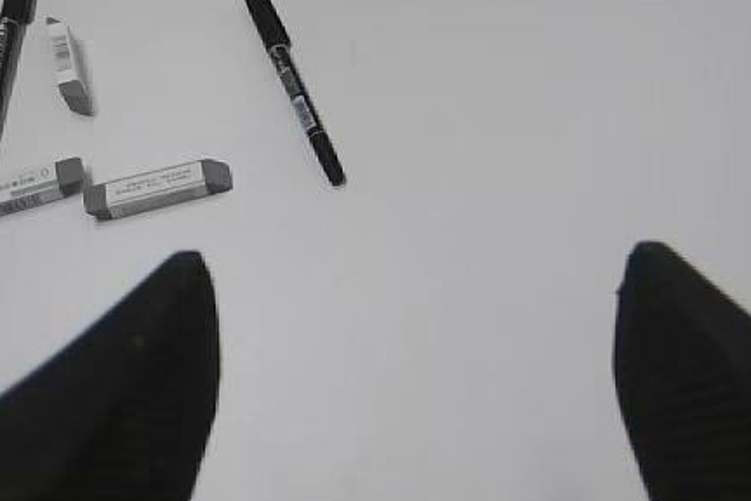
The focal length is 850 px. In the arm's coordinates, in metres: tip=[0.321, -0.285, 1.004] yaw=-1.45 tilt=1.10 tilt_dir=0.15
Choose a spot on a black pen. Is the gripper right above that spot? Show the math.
Black pen: pixel (272, 30)
Where the gripper would land: below the picture
Error right in the picture ≈ -0.083 m
Error up in the picture ≈ 0.272 m
Picture right, in the arm's axes = (cos(yaw), sin(yaw)) = (cos(-1.45), sin(-1.45)) = (0.121, -0.993)
Picture up, in the arm's axes = (-sin(yaw), cos(yaw)) = (0.993, 0.121)
Move = error right × picture right + error up × picture up = -0.083 × (0.121, -0.993) + 0.272 × (0.993, 0.121) = (0.260, 0.115) m
Target = tip + move = (0.321, -0.285) + (0.260, 0.115) = (0.581, -0.170) m
Distance to move = √(0.260² + 0.115²) = 0.284 m
Lined up (within 0.02 m)? 0.284 ≥ 0.02, so no
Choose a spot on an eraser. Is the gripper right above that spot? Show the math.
Eraser: pixel (155, 190)
Where the gripper would land: below the picture
Error right in the picture ≈ -0.126 m
Error up in the picture ≈ 0.170 m
Picture right, in the arm's axes = (cos(yaw), sin(yaw)) = (cos(-1.45), sin(-1.45)) = (0.121, -0.993)
Picture up, in the arm's axes = (-sin(yaw), cos(yaw)) = (0.993, 0.121)
Move = error right × picture right + error up × picture up = -0.126 × (0.121, -0.993) + 0.170 × (0.993, 0.121) = (0.154, 0.146) m
Target = tip + move = (0.321, -0.285) + (0.154, 0.146) = (0.475, -0.139) m
Distance to move = √(0.154² + 0.146²) = 0.212 m
Lined up (within 0.02 m)? 0.212 ≥ 0.02, so no
